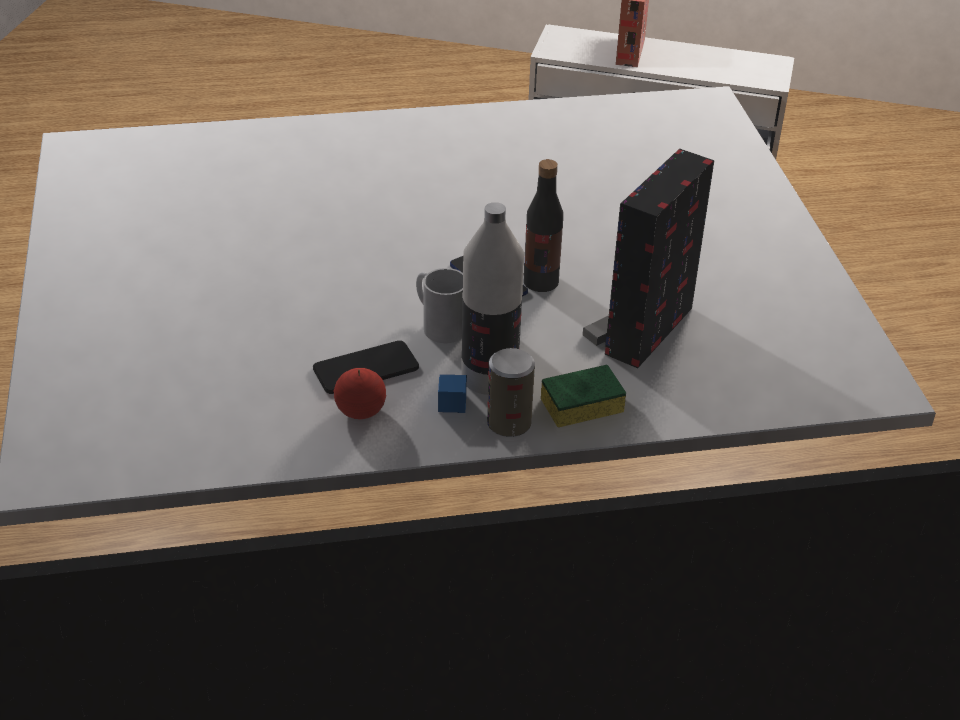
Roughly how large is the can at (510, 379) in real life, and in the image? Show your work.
Actual size ~ 13.2 cm
Opposite edges: (508, 436), (512, 348)
Size in the image = sqrt((512 - 508)**2 + (436 - 348)**2) = 88 px
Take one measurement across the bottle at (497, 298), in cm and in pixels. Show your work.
Actual size ~ 8.4 cm
Opposite edges: (463, 297), (521, 299)
Size in the image = sqrt((521 - 463)**2 + (299 - 297)**2) = 58 px
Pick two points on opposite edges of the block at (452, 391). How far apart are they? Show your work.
Actual size ~ 5.5 cm
Opposite edges: (452, 375), (452, 412)
Size in the image = 412 - 375 = 37 px
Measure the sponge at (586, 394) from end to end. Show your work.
Actual size ~ 11.8 cm
Opposite edges: (544, 404), (621, 387)
Size in the image = sqrt((621 - 544)**2 + (404 - 387)**2) = 79 px
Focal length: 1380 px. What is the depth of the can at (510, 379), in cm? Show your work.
Depth = focal length * actual size / size in the image = 1380 * 13.2 / 88 = 207.0 cm
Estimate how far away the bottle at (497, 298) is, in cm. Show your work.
Depth = focal length * actual size / size in the image = 1380 * 8.4 / 58 = 199.9 cm
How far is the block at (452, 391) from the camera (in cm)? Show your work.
Depth = focal length * actual size / size in the image = 1380 * 5.5 / 37 = 205.1 cm
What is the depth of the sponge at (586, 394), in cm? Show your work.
Depth = focal length * actual size / size in the image = 1380 * 11.8 / 79 = 206.1 cm
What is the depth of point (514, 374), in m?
1.951
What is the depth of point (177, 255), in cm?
236.1
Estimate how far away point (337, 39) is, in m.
4.904
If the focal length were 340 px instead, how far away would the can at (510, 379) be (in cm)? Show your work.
Depth = focal length * actual size / size in the image = 340 * 13.2 / 88 = 51.0 cm
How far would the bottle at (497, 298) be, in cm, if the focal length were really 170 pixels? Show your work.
Depth = focal length * actual size / size in the image = 170 * 8.4 / 58 = 24.6 cm
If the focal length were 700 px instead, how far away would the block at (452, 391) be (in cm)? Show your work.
Depth = focal length * actual size / size in the image = 700 * 5.5 / 37 = 104.1 cm
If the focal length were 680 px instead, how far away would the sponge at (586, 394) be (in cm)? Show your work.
Depth = focal length * actual size / size in the image = 680 * 11.8 / 79 = 101.6 cm
